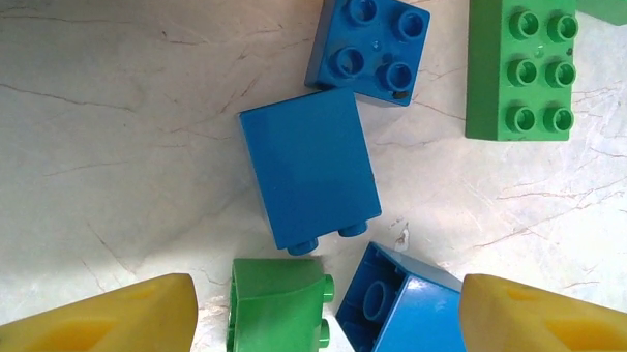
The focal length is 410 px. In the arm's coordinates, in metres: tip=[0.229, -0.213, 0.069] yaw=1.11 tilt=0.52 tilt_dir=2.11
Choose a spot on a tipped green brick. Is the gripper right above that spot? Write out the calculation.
Tipped green brick: at (275, 322)
Where the gripper would land: (303, 264)
Error right in the image ~ -0.008 m
Error up in the image ~ -0.015 m
Image right, in the arm's axes = (cos(yaw), sin(yaw)) = (cos(1.11), sin(1.11)) = (0.445, 0.896)
Image up, in the arm's axes = (-sin(yaw), cos(yaw)) = (-0.896, 0.445)
Move = error right * image right + error up * image up = -0.008 * (0.445, 0.896) + (-0.015) * (-0.896, 0.445) = (0.010, -0.014) m
New position = tip + move = (0.229, -0.213) + (0.010, -0.014) = (0.239, -0.227) m
Length of the move = sqrt(0.010**2 + (-0.014)**2) = 0.017 m
Lined up (within 0.02 m)? 0.017 < 0.02, so yes
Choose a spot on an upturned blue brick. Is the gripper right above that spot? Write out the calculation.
Upturned blue brick: at (410, 318)
Where the gripper would land: (303, 264)
Error right in the image ~ 0.033 m
Error up in the image ~ -0.018 m
Image right, in the arm's axes = (cos(yaw), sin(yaw)) = (cos(1.11), sin(1.11)) = (0.445, 0.896)
Image up, in the arm's axes = (-sin(yaw), cos(yaw)) = (-0.896, 0.445)
Move = error right * image right + error up * image up = 0.033 * (0.445, 0.896) + (-0.018) * (-0.896, 0.445) = (0.031, 0.022) m
New position = tip + move = (0.229, -0.213) + (0.031, 0.022) = (0.260, -0.191) m
Length of the move = sqrt(0.031**2 + 0.022**2) = 0.038 m
Lined up (within 0.02 m)? 0.038 >= 0.02, so no
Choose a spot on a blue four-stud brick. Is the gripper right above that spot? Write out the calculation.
Blue four-stud brick: at (369, 45)
Where the gripper would land: (303, 264)
Error right in the image ~ 0.023 m
Error up in the image ~ 0.065 m
Image right, in the arm's axes = (cos(yaw), sin(yaw)) = (cos(1.11), sin(1.11)) = (0.445, 0.896)
Image up, in the arm's axes = (-sin(yaw), cos(yaw)) = (-0.896, 0.445)
Move = error right * image right + error up * image up = 0.023 * (0.445, 0.896) + 0.065 * (-0.896, 0.445) = (-0.048, 0.050) m
New position = tip + move = (0.229, -0.213) + (-0.048, 0.050) = (0.181, -0.163) m
Length of the move = sqrt((-0.048)**2 + 0.050**2) = 0.069 m
Lined up (within 0.02 m)? 0.069 >= 0.02, so no
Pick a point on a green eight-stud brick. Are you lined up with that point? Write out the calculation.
Green eight-stud brick: at (523, 47)
Where the gripper would land: (303, 264)
Error right in the image ~ 0.080 m
Error up in the image ~ 0.068 m
Image right, in the arm's axes = (cos(yaw), sin(yaw)) = (cos(1.11), sin(1.11)) = (0.445, 0.896)
Image up, in the arm's axes = (-sin(yaw), cos(yaw)) = (-0.896, 0.445)
Move = error right * image right + error up * image up = 0.080 * (0.445, 0.896) + 0.068 * (-0.896, 0.445) = (-0.025, 0.102) m
New position = tip + move = (0.229, -0.213) + (-0.025, 0.102) = (0.204, -0.111) m
Length of the move = sqrt((-0.025)**2 + 0.102**2) = 0.105 m
Lined up (within 0.02 m)? 0.105 >= 0.02, so no
